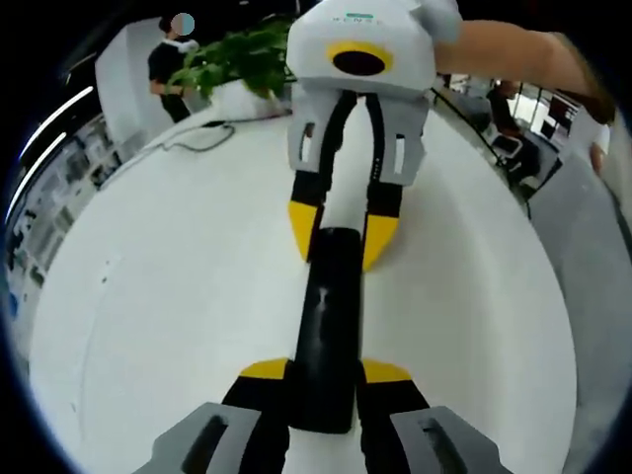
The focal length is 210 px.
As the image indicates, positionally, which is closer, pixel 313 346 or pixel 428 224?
pixel 313 346

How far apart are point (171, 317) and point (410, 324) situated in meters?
0.203

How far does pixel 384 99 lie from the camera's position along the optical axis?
102 millimetres

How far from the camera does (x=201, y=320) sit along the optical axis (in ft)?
0.474

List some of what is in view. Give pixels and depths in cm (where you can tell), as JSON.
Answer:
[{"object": "white pot", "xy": [242, 99], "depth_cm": 40.2}, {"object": "dark cable", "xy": [198, 148]}, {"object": "leafy green plant", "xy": [242, 54]}, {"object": "white round table", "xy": [148, 296]}]

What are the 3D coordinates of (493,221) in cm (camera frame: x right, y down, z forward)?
(21.8, -4.3, 20.7)

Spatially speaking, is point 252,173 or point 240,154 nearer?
point 252,173

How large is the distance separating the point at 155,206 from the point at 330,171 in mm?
302

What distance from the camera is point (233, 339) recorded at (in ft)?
0.448

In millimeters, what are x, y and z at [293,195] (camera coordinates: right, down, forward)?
(-23, -42, 141)

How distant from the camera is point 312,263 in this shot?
0.539 feet

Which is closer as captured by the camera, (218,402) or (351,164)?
(218,402)

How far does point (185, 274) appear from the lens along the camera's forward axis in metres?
0.172

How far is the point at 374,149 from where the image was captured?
0.127 m

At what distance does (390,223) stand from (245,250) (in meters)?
0.131

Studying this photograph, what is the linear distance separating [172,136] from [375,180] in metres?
0.820

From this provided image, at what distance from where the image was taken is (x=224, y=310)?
5.93 inches

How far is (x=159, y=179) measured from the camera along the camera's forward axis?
0.309 meters
